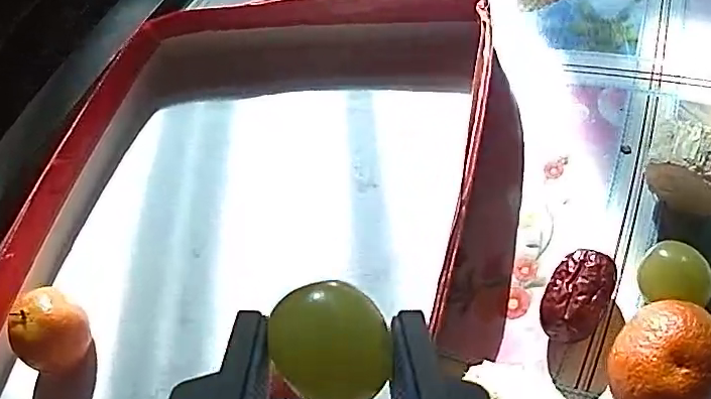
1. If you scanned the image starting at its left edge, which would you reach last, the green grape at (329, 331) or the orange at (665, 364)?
the orange
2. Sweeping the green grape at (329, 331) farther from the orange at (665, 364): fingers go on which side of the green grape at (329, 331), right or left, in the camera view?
right
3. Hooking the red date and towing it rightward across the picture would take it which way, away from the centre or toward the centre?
away from the centre
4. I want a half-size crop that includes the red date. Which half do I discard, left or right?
left
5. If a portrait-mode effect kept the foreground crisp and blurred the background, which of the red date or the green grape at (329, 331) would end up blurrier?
the red date
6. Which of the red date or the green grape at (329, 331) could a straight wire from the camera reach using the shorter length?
the green grape
